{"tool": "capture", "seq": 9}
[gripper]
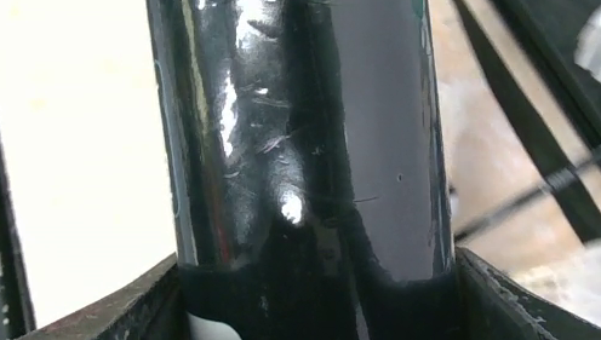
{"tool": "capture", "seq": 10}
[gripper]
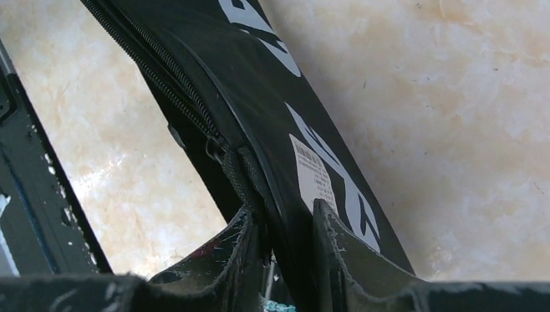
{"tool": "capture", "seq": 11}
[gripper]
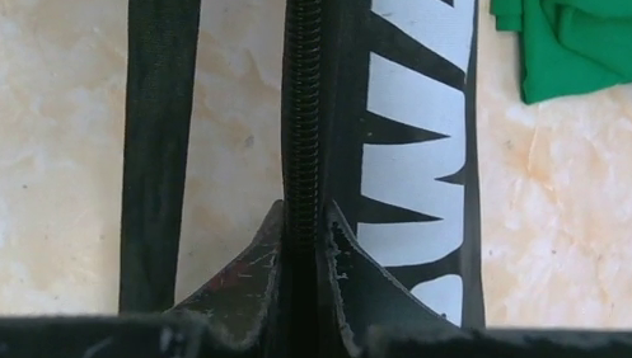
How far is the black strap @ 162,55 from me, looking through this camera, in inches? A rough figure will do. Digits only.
9
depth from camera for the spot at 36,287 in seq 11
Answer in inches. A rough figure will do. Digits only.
9
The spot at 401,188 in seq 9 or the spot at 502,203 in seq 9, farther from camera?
spot at 502,203 in seq 9
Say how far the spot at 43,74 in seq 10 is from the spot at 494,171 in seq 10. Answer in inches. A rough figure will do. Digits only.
21
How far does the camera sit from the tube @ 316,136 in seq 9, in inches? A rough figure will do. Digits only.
4
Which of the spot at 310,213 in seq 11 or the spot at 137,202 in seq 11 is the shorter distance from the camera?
spot at 310,213 in seq 11
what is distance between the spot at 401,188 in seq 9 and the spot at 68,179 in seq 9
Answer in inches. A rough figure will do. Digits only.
12
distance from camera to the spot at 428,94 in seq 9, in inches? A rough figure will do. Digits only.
4
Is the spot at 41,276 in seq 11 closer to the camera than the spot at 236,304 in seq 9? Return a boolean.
false
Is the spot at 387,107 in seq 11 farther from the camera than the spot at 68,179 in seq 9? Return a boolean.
false
